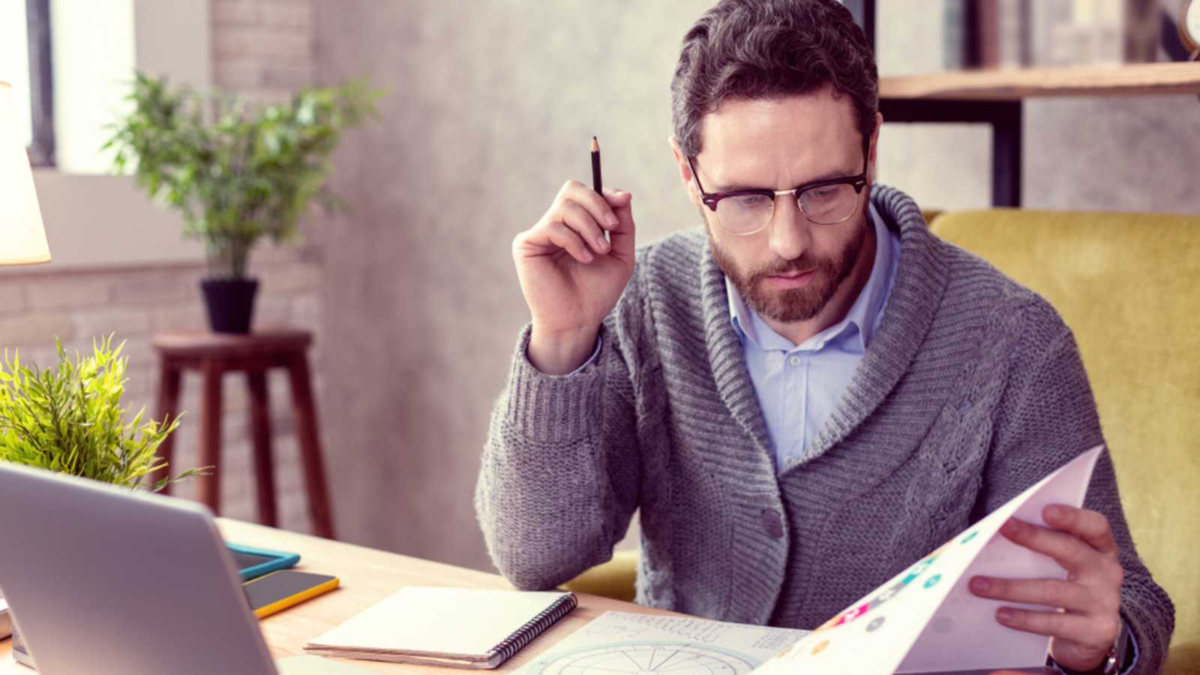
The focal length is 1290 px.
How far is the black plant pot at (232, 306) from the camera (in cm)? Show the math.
Endpoints: (199, 287), (259, 287)
Real span ≈ 12.5 cm
Span in the image = 259 - 199 = 60 px
Depth = focal length × real span / span in the image = 1290 × 12.5 / 60 = 268.8 cm
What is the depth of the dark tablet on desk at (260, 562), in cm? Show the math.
Endpoints: (228, 547), (300, 557)
Real span ≈ 7.3 cm
Span in the image = √((300 - 228)² + (557 - 547)²) = 73 px
Depth = focal length × real span / span in the image = 1290 × 7.3 / 73 = 129.0 cm
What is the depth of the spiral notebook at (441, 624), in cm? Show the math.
Endpoints: (306, 649), (577, 600)
Real span ≈ 23.5 cm
Span in the image = √((577 - 306)² + (649 - 600)²) = 275 px
Depth = focal length × real span / span in the image = 1290 × 23.5 / 275 = 110.2 cm
